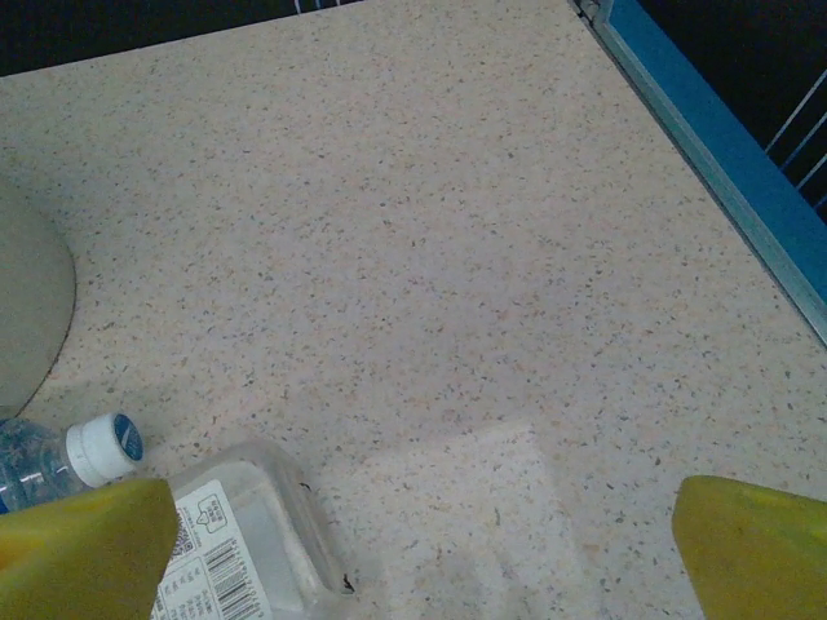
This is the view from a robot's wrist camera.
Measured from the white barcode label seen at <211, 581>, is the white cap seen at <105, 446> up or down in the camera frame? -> Up
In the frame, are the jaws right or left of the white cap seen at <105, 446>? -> Right
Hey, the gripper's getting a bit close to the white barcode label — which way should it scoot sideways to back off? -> Right
